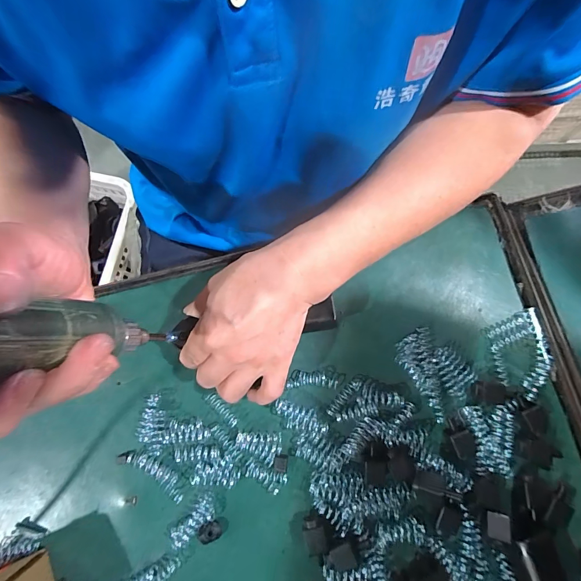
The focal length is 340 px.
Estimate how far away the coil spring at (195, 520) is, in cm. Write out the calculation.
Edge pixels: (215, 495), (171, 545)
True span ≈ 5.8 cm
Span in the image = sqrt((215 - 171)^2 + (545 - 495)^2) = 67 px
Distance from the camera = focal length * true span / span in the image = 340 * 5.8 / 67 = 29.4 cm
